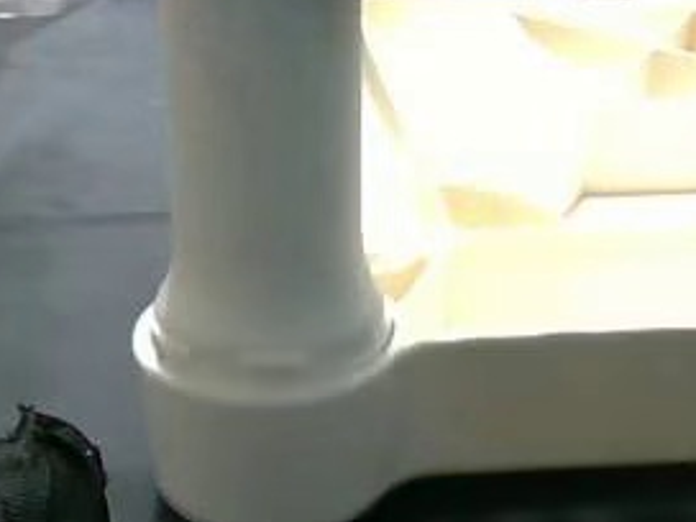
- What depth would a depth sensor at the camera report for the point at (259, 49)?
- 6.7 in
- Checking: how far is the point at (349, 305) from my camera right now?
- 7.6 in
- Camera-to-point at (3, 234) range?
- 13.9 in
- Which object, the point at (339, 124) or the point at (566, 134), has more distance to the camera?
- the point at (566, 134)
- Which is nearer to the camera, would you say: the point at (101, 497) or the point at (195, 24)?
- the point at (101, 497)
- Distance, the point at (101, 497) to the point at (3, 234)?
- 10.7 in
